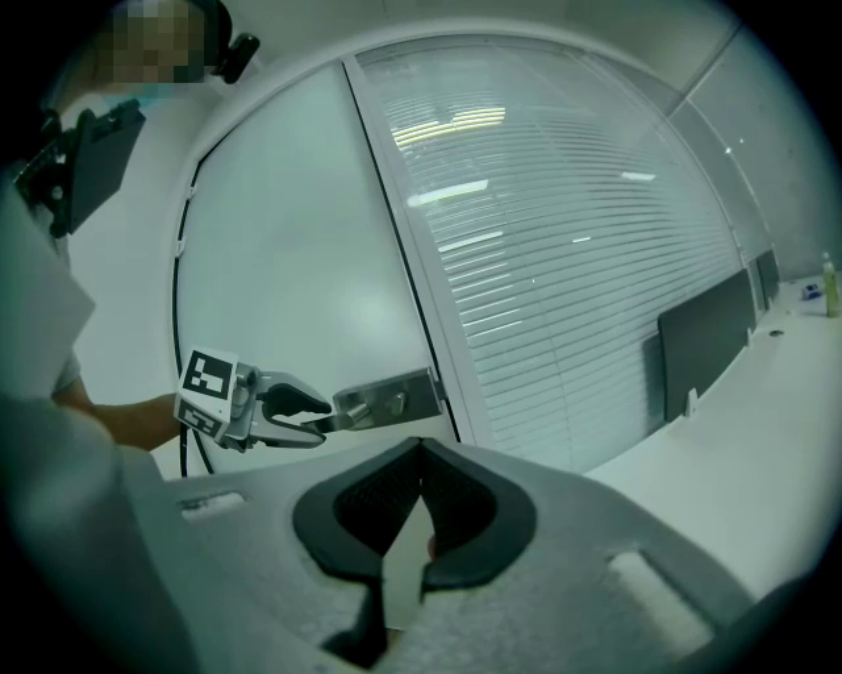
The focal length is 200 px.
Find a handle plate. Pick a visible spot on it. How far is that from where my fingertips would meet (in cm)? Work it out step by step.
Where the fingertips would meet: pixel (413, 429), depth ≈ 10.7 cm
Handle plate: pixel (388, 394), depth ≈ 27.5 cm
Ahead = object depth - fingertip depth = 27.5 - 10.7 = 16.8 cm
Right of the fingertips ≈ -4.6 cm
Down from the fingertips ≈ 3.0 cm
Distance = √(ahead² + right² + down²) = √(16.8² + (-4.6)² + 3.0²) = 17.7 cm
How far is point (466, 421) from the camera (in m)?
0.311
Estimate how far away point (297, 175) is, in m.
0.371
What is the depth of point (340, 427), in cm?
24.9
